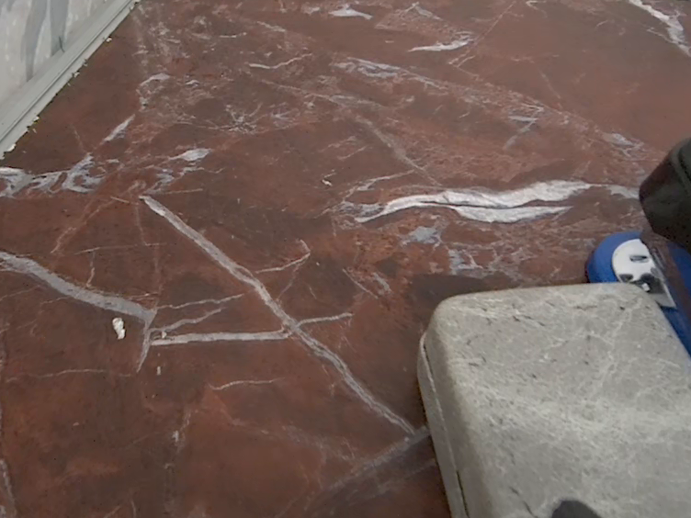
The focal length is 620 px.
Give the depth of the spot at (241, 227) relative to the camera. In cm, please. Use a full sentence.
The spot at (241, 227) lies at roughly 25.4 centimeters from the camera.

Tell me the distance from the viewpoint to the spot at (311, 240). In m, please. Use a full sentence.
In camera coordinates, the spot at (311, 240) has a depth of 0.252 meters.

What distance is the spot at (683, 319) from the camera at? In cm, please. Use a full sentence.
The distance between the lens and the spot at (683, 319) is 21.4 centimeters.

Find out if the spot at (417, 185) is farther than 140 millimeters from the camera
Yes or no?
yes

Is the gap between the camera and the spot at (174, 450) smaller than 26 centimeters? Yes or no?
yes

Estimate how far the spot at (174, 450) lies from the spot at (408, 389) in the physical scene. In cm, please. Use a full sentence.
As the crow flies, the spot at (408, 389) to the spot at (174, 450) is 7.8 centimeters.

